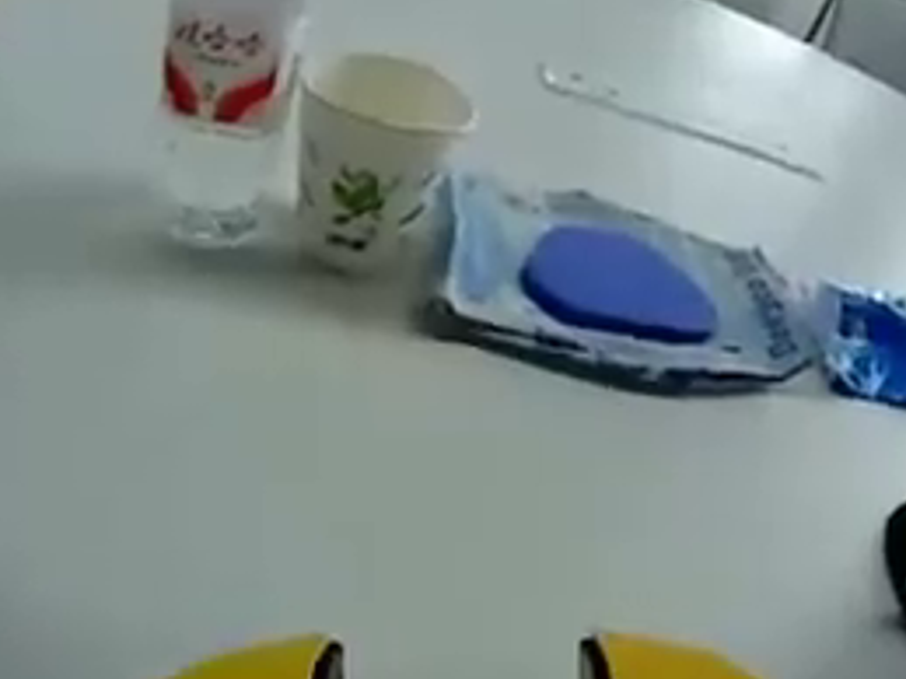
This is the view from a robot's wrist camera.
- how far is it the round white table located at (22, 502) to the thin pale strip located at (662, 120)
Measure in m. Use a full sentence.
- The 3D distance between the round white table located at (22, 502) and the thin pale strip located at (662, 120) comes to 0.544 m.
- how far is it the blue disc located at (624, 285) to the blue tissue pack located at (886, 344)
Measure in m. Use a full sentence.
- The 3D distance between the blue disc located at (624, 285) and the blue tissue pack located at (886, 344) comes to 0.203 m.
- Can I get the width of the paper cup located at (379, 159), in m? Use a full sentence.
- The span of the paper cup located at (379, 159) from edge to edge is 0.059 m.
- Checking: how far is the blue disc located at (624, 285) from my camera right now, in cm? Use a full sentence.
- Along the camera's viewing axis, the blue disc located at (624, 285) is 36.4 cm out.
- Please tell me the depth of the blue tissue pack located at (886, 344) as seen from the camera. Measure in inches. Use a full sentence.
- The blue tissue pack located at (886, 344) lies at roughly 16.6 in from the camera.
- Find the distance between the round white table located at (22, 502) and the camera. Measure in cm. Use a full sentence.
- The distance from the camera to the round white table located at (22, 502) is 19.6 cm.
